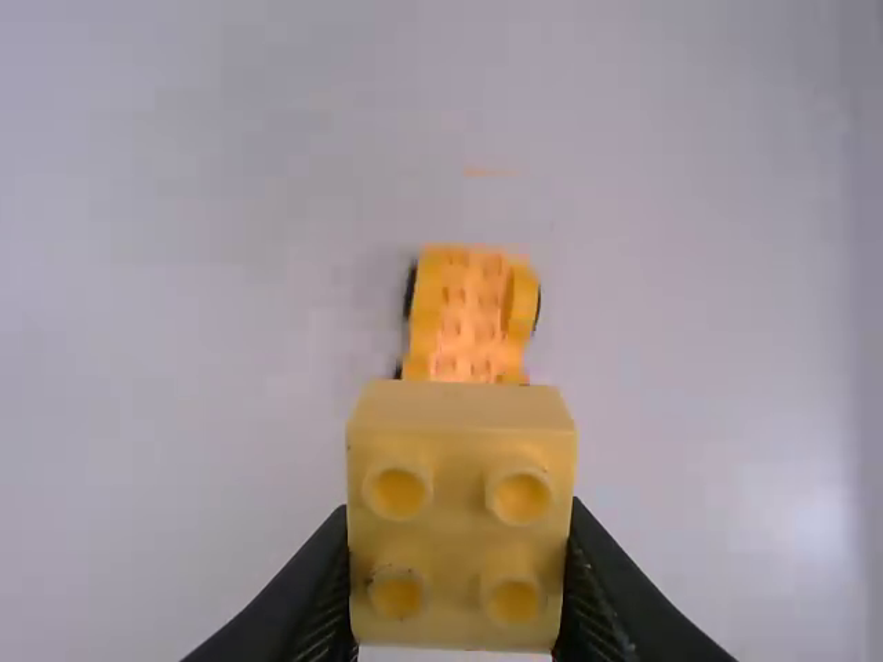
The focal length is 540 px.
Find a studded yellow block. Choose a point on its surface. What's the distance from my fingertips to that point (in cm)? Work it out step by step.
Where the fingertips would meet: pixel (456, 531), depth: about 9.5 cm
Studded yellow block: pixel (461, 468), depth: about 7.8 cm
Ahead = object depth - fingertip depth = 7.8 - 9.5 = -1.7 cm
Right of the fingertips: about 0.1 cm
Down from the fingertips: about -1.5 cm
Total distance = sqrt(ahead^2 + right^2 + down^2) = sqrt((-1.7)^2 + 0.1^2 + (-1.5)^2) = 2.3 cm
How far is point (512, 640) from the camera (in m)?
0.084
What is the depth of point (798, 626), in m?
0.270
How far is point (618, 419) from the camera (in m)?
0.276
